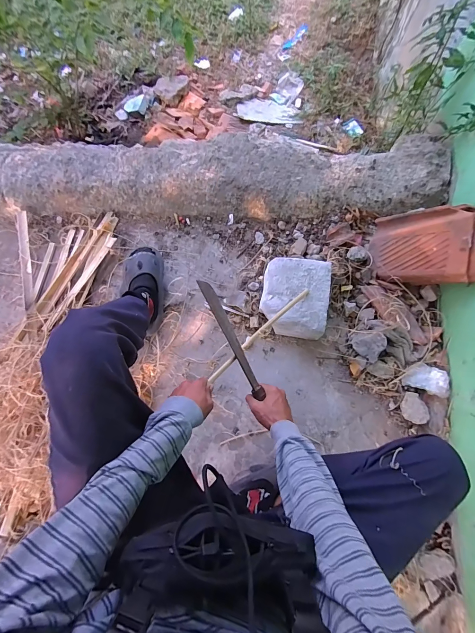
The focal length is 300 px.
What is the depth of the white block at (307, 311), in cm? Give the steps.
Edges: (294, 258), (294, 338)
True size ≈ 24.7 cm
Size in the image = 338 − 258 = 80 px
Depth = focal length × true size / size in the image = 300 × 24.7 / 80 = 92.6 cm
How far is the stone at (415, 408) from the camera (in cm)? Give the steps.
Edges: (414, 392), (414, 424)
True size ≈ 9.2 cm
Size in the image = 424 − 392 = 32 px
Depth = focal length × true size / size in the image = 300 × 9.2 / 32 = 86.2 cm
